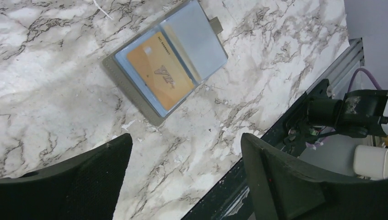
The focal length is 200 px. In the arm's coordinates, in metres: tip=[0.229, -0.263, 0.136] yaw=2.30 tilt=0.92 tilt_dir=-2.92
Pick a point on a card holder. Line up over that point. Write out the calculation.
Card holder: pixel (199, 39)
Spot straight below the gripper: (136, 118)
Gap right in the picture ~ 0.083 m
Gap up in the picture ~ 0.105 m
Picture right, in the arm's axes = (cos(yaw), sin(yaw)) = (cos(2.30), sin(2.30)) = (-0.666, 0.746)
Picture up, in the arm's axes = (-sin(yaw), cos(yaw)) = (-0.746, -0.666)
Move = gap right * picture right + gap up * picture up = 0.083 * (-0.666, 0.746) + 0.105 * (-0.746, -0.666) = (-0.134, -0.008) m
Goal = tip + move = (0.229, -0.263) + (-0.134, -0.008) = (0.095, -0.271) m
Length of the move = sqrt((-0.134)**2 + (-0.008)**2) = 0.134 m
Already lined up (within 0.02 m)? 0.134 >= 0.02, so no
